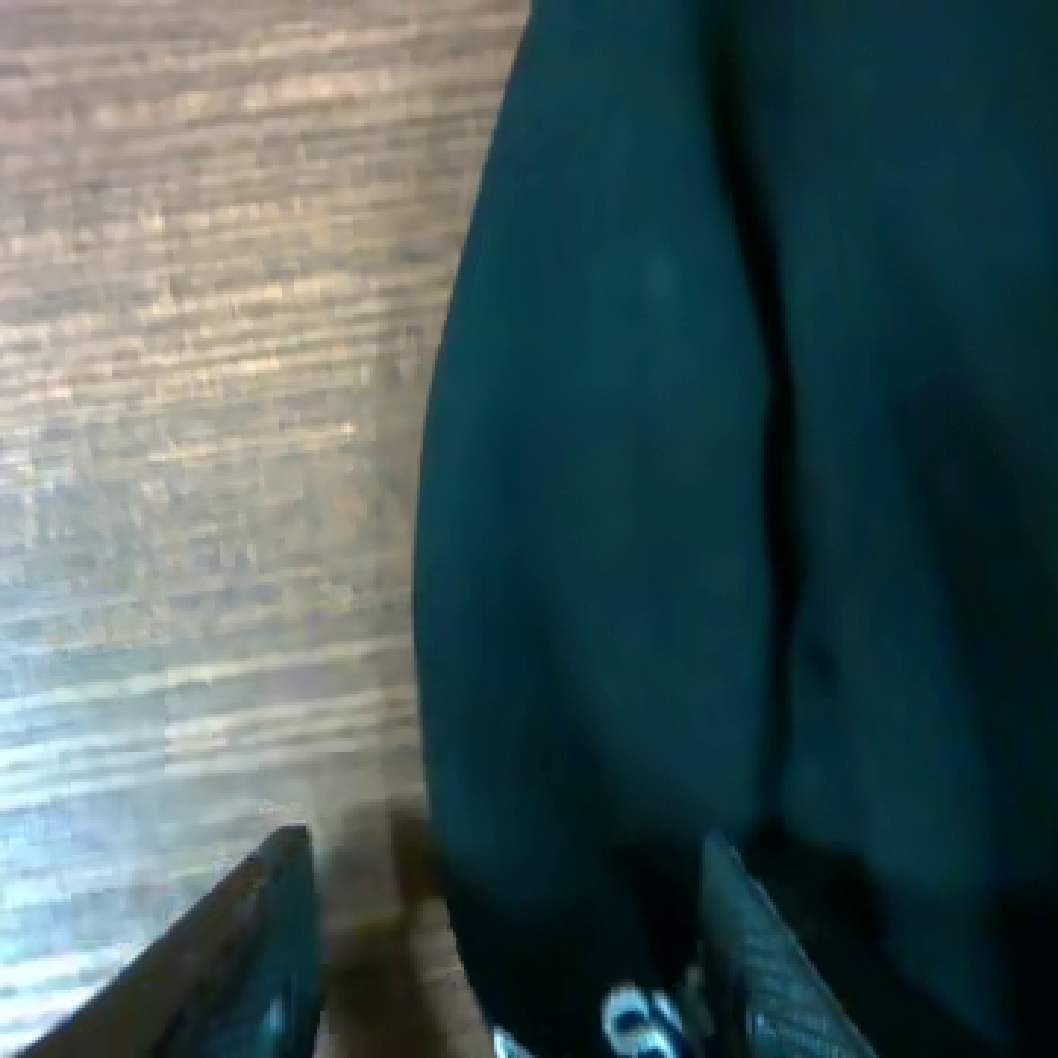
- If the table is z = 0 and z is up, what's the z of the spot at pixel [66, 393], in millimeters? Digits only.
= 0
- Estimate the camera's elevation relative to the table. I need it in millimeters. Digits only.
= 109
